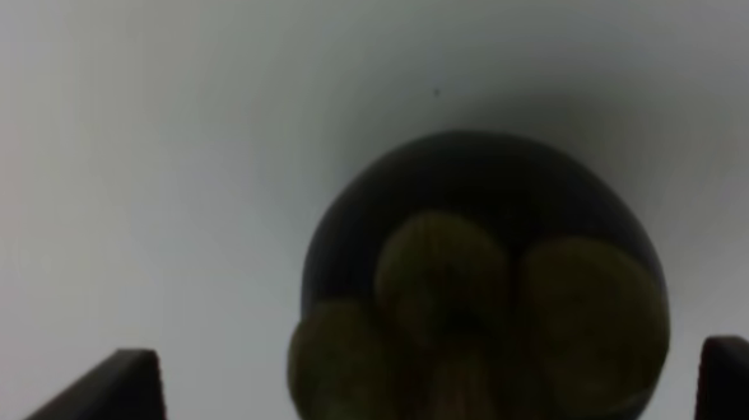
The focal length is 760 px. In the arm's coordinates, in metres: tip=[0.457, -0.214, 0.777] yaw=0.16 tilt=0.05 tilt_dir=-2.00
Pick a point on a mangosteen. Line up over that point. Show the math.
Mangosteen: pixel (480, 312)
Going straight down, the gripper lands at: (431, 370)
Offset right in the picture ≈ 0.008 m
Offset up in the picture ≈ 0.006 m
Picture right, in the arm's axes = (cos(yaw), sin(yaw)) = (cos(0.16), sin(0.16)) = (0.987, 0.159)
Picture up, in the arm's axes = (-sin(yaw), cos(yaw)) = (-0.159, 0.987)
Move = offset right · picture right + offset up · picture up = 0.008 · (0.987, 0.159) + 0.006 · (-0.159, 0.987) = (0.007, 0.007) m
Goal = tip + move = (0.457, -0.214) + (0.007, 0.007) = (0.464, -0.207) m
Length of the move = √(0.007² + 0.007²) = 0.010 m
Already lined up (within 0.02 m)? 0.010 < 0.02, so yes
